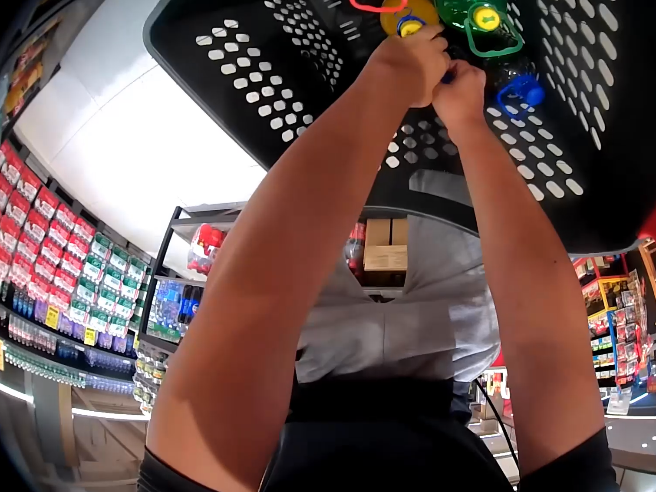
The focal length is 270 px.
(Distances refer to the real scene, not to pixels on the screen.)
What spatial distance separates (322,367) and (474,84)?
44.0 centimetres

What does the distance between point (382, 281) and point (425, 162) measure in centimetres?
79.5

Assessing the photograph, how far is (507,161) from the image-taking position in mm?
203

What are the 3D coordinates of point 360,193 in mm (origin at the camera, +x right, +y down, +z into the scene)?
(21, -34, 170)

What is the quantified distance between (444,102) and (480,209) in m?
0.137

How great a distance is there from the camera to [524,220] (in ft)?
0.570

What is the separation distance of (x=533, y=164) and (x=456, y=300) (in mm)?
211

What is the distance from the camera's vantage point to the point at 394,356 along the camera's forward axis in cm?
32.9

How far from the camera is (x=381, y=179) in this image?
1.246 ft

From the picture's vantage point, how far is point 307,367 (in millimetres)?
389

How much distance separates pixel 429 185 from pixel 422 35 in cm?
28.7

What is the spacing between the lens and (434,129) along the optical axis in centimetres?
35.7

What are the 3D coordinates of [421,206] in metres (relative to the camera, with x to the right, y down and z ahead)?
(0.129, -0.055, 0.352)

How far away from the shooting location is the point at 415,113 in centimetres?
41.0

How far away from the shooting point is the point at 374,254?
3.288 ft

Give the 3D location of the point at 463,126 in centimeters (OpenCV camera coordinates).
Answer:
(14.1, -13.0, 23.9)

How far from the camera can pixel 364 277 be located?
107.9 centimetres
